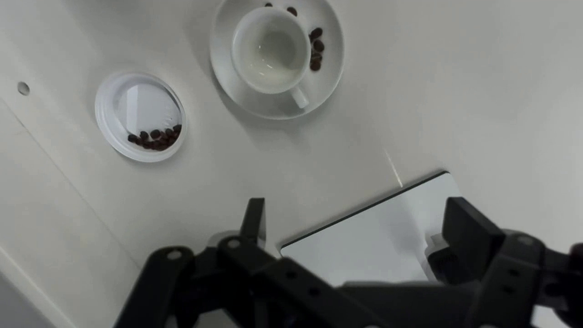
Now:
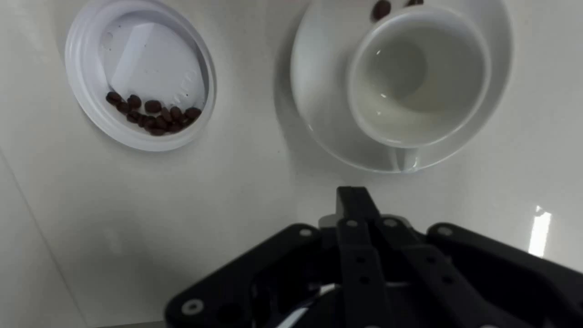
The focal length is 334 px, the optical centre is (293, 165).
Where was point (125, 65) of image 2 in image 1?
[131, 115]
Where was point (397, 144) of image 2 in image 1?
[280, 90]
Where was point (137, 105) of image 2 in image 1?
[146, 136]
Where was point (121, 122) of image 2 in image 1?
[140, 150]
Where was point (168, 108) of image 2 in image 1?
[164, 131]
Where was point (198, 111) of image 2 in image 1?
[180, 125]
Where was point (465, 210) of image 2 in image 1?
[371, 120]
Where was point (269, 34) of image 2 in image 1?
[200, 63]
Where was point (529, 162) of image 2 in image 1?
[392, 70]
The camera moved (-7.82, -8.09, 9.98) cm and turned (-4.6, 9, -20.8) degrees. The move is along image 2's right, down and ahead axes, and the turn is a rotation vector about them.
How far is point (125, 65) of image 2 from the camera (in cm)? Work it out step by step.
Match in image 1: (131, 115)
Lens distortion: small
Without the rotation = (131, 115) rotated by (4.6, -9, 20.8) degrees = (95, 11)
Disparity in y = 11 - 65 = -54 px
Pixels from centre = 11 - 165 = -154 px
Depth = (focal length * move down - pixels from centre * move ahead) / disparity = (334 * (-8.09) - (-154) * 9.98) / (-54) = (-2702.06 - (-1536.92)) / (-54) = -1165.14 / (-54) = 21.6 cm
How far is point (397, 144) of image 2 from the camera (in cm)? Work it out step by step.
Match in image 1: (280, 90)
Lens distortion: small
Without the rotation = (280, 90) rotated by (4.6, -9, 20.8) degrees = (261, 51)
Disparity in x = 261 - 397 = -136 px
Pixels from centre = 261 - 293 = -32 px
Depth = (focal length * move right - pixels from centre * move ahead) / disparity = (334 * (-7.82) - (-32) * 9.98) / (-136) = (-2611.88 - (-319.36)) / (-136) = -2292.52 / (-136) = 16.9 cm
